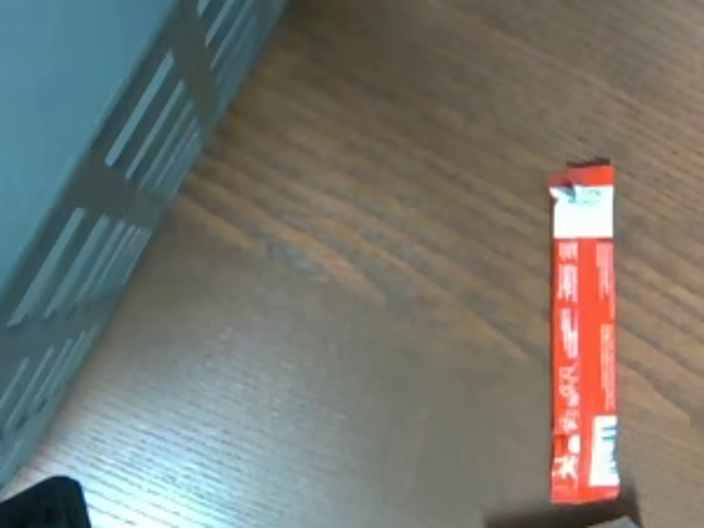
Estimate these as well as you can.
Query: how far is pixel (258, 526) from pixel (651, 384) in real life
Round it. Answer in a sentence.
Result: It comes to 19 centimetres.
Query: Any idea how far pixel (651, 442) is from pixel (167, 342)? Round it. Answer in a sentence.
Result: The distance is about 23 centimetres.
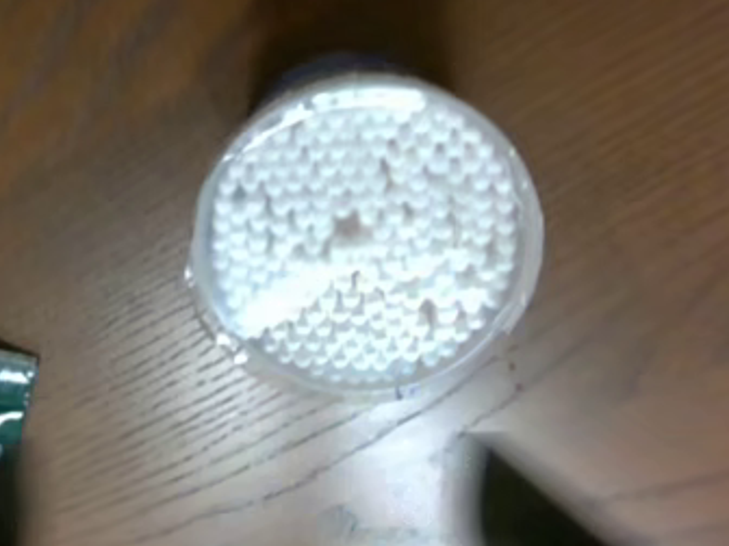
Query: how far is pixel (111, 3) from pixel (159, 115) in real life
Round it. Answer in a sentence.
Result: It comes to 4 centimetres.
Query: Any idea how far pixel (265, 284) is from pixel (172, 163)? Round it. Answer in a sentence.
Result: The distance is about 9 centimetres.
